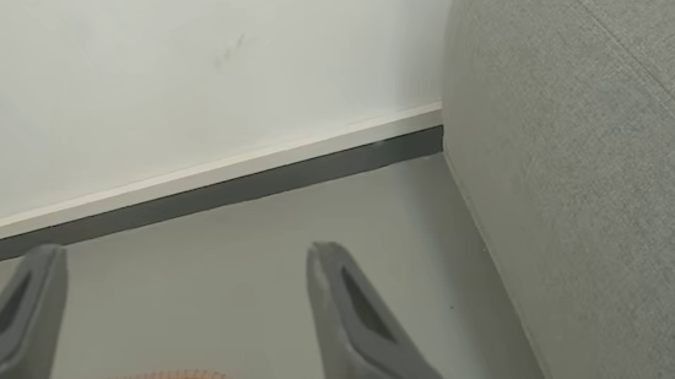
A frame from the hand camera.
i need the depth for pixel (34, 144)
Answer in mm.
618
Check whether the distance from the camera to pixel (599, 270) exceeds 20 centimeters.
Yes.
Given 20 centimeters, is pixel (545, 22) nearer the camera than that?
No.
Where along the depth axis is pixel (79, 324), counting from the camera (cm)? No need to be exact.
63
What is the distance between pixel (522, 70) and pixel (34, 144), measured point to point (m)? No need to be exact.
0.50
